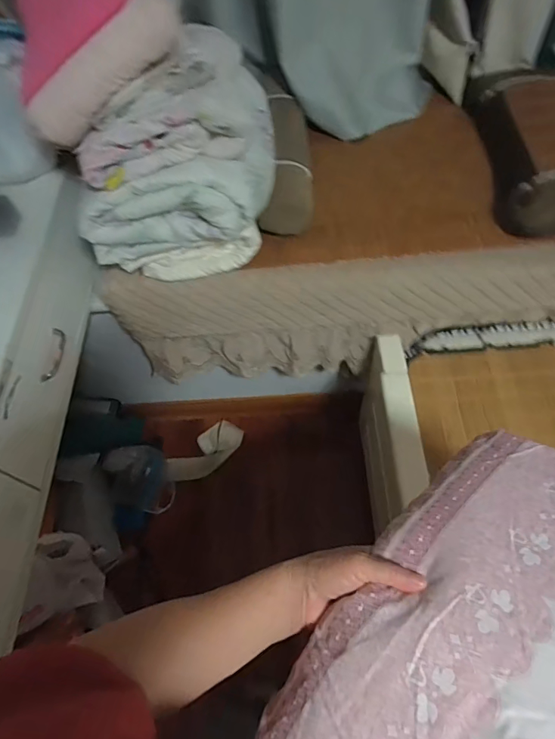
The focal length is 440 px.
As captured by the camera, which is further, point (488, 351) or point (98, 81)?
point (488, 351)

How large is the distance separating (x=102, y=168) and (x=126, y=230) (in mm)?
106

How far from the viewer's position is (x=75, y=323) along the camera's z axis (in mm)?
839

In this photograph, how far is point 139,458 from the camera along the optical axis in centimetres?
127.7

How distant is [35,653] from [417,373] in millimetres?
885

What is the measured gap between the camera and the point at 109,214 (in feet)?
2.314

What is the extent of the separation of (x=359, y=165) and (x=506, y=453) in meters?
0.729

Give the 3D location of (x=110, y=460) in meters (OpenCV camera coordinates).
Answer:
(-0.479, 0.262, 1.261)

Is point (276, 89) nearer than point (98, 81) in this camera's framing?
No

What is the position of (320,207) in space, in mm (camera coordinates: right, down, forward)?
(90, -344, 928)

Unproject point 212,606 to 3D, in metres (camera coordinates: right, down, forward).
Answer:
(-0.056, 0.205, 0.379)

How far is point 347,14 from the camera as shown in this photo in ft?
2.811

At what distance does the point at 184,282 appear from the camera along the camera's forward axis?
86.5cm

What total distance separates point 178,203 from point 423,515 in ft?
1.897

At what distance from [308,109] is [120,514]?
3.773 ft

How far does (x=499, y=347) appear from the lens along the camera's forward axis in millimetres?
1001

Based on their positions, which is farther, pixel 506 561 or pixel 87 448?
pixel 87 448

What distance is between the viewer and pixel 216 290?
86.9cm

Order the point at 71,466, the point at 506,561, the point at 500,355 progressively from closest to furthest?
the point at 506,561, the point at 500,355, the point at 71,466

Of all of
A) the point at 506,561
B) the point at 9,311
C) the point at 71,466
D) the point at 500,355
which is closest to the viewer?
the point at 506,561

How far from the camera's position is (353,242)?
2.863 feet

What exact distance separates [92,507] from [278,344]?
69.1 centimetres

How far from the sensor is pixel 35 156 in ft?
2.544
